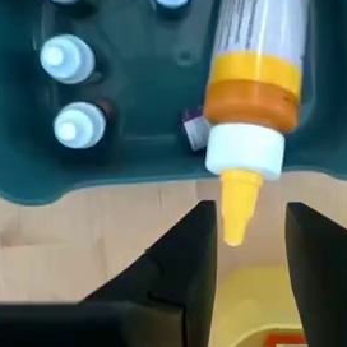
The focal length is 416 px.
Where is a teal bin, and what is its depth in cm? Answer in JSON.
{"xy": [1, 165], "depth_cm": 14.0}
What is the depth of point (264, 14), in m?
0.147
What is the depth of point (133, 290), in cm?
6.2
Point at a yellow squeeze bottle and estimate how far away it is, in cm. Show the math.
Location: (255, 31)
Edge pixels: (208, 80), (301, 88)
Size in the image = √((301 − 208)² + (88 − 80)²) = 93 px
True size ≈ 3.3 cm
Distance = focal length × true size ÷ size in the image = 416 × 3.3 ÷ 93 = 14.8 cm
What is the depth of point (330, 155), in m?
0.173
